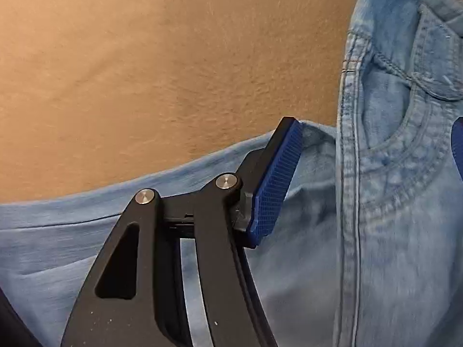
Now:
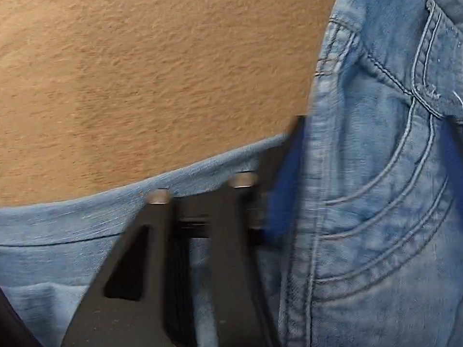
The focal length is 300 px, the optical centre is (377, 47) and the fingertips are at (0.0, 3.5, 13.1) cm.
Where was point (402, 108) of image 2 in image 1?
[406, 90]
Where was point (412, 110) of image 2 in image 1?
[414, 91]
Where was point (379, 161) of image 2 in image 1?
[393, 127]
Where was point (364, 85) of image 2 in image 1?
[377, 76]
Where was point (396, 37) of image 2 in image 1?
[398, 37]
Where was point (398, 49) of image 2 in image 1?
[400, 46]
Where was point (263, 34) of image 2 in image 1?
[299, 40]
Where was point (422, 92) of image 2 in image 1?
[420, 78]
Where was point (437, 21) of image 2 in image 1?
[428, 21]
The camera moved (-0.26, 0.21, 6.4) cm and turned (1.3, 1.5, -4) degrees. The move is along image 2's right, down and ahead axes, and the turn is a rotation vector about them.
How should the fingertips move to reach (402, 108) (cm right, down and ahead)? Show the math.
In image 1: (406, 90)
Lens distortion: small
With the camera's turn undone = (406, 90) rotated by (-1.3, -1.5, 4) degrees = (395, 99)
Parallax in y = 99 - 108 = -9 px, too small to triangulate
Depth: about 14.9 cm
Right of the camera = (x - centre x) * depth / focal length = (402 - 377) * 14.9 / 300 = 1.2 cm
Down from the camera = (y - centre y) * depth / focal length = (108 - 47) * 14.9 / 300 = 3.0 cm
From the fingertips = (right, down, depth) - fingertips = (1.2, 3.0, 14.9) - (0.0, 3.5, 13.1) = (1.2, -0.5, 1.8) cm
Between the fingers? no
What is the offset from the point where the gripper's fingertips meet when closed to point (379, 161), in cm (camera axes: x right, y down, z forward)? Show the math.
In image 1: (393, 127)
Lens distortion: too large to triangulate
Depth: about 12.4 cm
Right of the camera: about 0.1 cm
Down from the camera: about 5.0 cm
From the fingertips = (right, down, depth) - fingertips = (0.1, 5.0, 12.4) - (0.0, 3.5, 13.1) = (0.1, 1.5, -0.7) cm
Between the fingers? maybe
